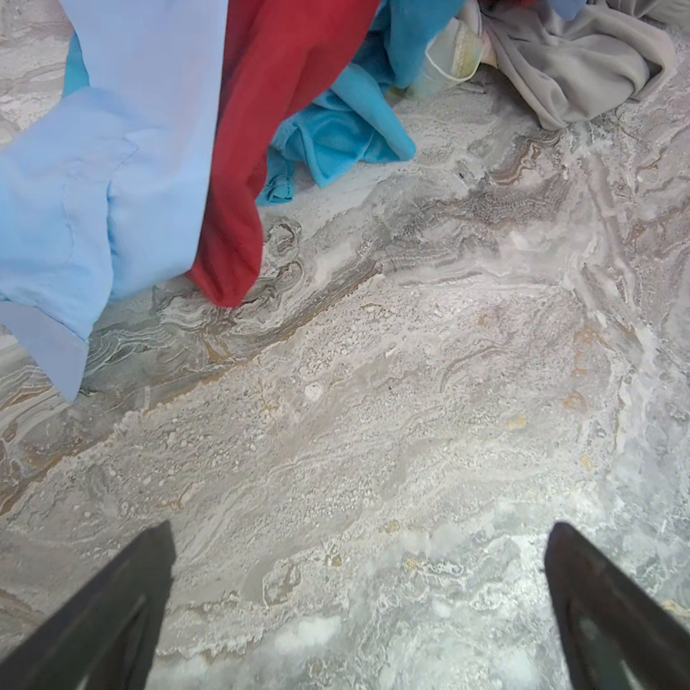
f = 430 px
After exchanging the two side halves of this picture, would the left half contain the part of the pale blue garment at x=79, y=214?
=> No.
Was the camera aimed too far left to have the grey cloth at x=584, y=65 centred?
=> Yes.
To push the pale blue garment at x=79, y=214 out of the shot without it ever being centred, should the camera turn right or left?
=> Right.
